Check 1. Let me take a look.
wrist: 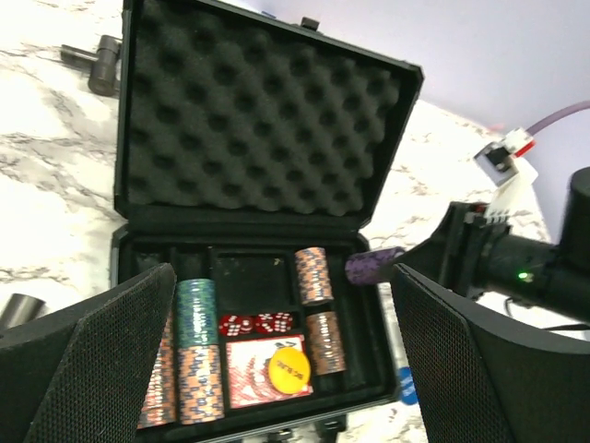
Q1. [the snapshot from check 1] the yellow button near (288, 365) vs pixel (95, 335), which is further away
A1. the yellow button near (288, 365)

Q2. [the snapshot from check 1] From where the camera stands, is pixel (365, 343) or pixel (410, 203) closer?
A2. pixel (365, 343)

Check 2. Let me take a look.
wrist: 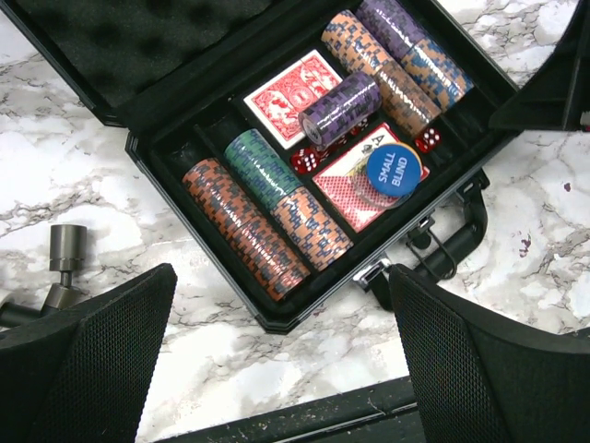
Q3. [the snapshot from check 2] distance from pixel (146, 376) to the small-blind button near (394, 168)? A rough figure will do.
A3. approx. 26cm

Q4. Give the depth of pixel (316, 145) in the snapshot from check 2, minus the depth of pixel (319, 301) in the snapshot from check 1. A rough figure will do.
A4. -12cm

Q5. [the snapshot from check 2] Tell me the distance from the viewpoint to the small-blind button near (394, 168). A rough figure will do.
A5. approx. 32cm

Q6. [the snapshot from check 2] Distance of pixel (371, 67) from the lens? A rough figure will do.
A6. approx. 33cm

